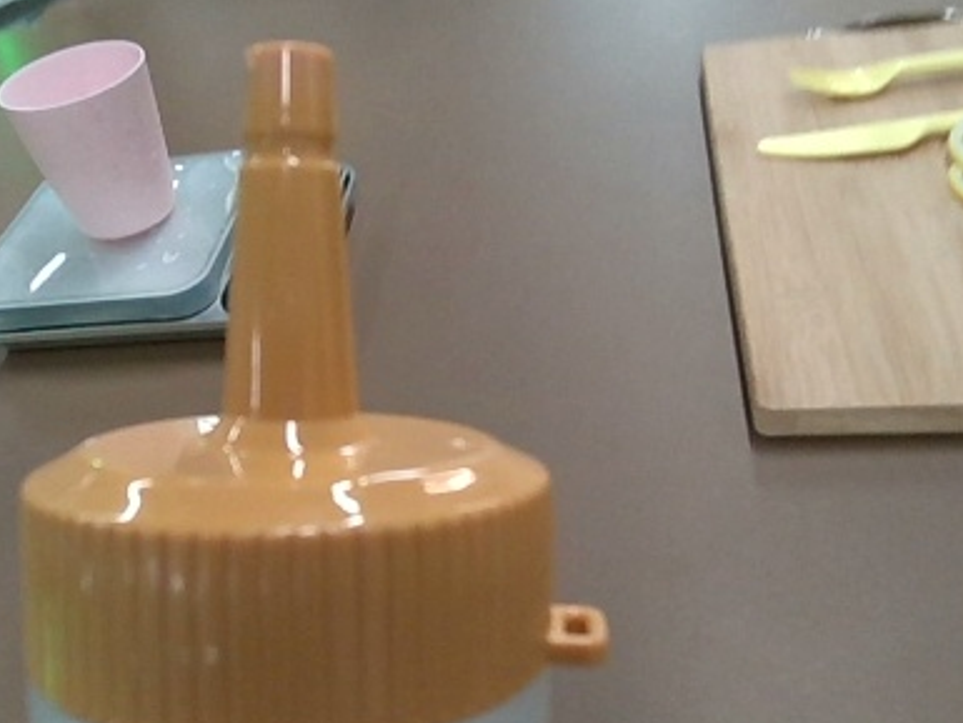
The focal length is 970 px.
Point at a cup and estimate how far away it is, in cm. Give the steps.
Location: (81, 106)
Edges: (64, 51), (110, 238)
Apparent span = √((110 − 64)² + (238 − 51)²) = 193 px
Actual span ≈ 10.0 cm
Depth = focal length × actual span / apparent span = 970 × 10.0 / 193 = 50.3 cm
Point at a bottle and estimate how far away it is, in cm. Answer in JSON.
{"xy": [298, 631], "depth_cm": 7.1}
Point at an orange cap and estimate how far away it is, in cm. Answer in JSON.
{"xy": [286, 571], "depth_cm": 7.1}
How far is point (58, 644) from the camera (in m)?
0.08
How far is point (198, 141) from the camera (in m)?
0.68
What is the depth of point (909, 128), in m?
0.48
